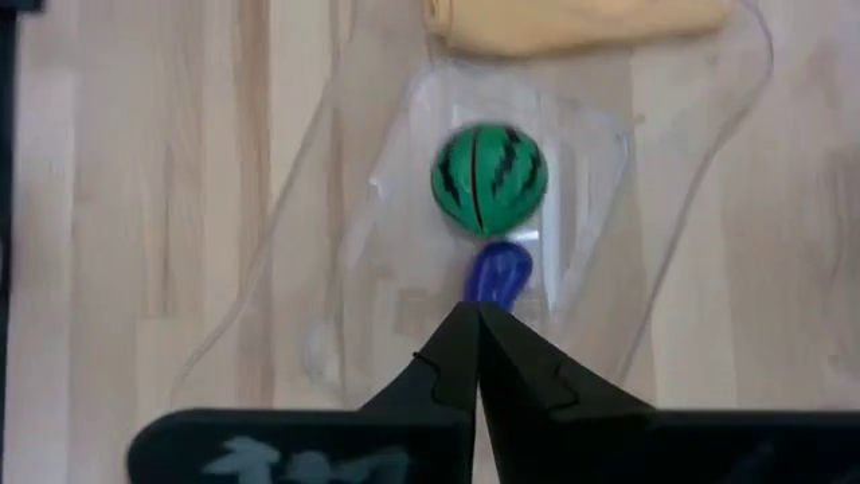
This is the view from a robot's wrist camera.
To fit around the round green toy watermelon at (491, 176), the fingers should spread 2.3 inches.
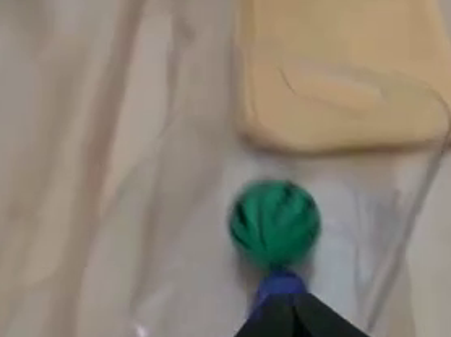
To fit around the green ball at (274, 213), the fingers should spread 2.2 inches.
